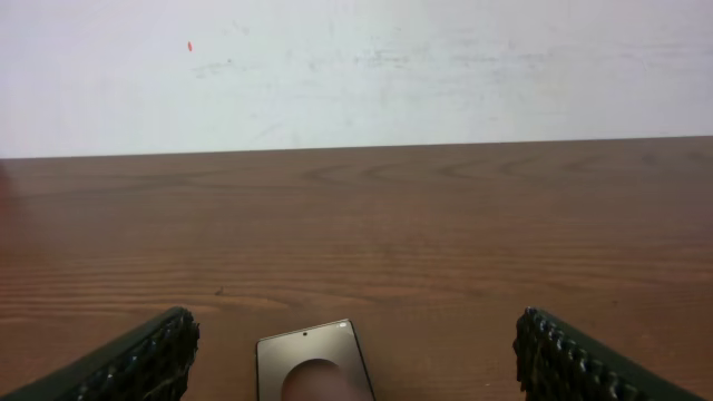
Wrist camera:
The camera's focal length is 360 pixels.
Input: Along the approach vector, what's the offset from the TCP to the phone @ (308, 358)? A rough figure will do. Spell it out.
Output: One hundred seventeen millimetres.
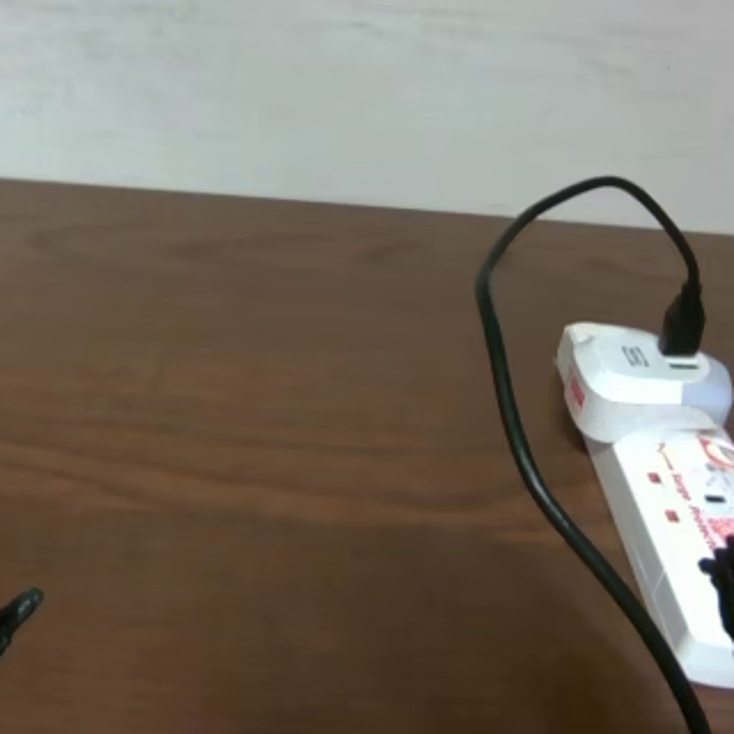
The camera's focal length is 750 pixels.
Input: Along the approach vector, what's the offset from the TCP to the white adapter @ (650, 402)? A rough figure will do. Spell it out.
Output: Two hundred thirteen millimetres.
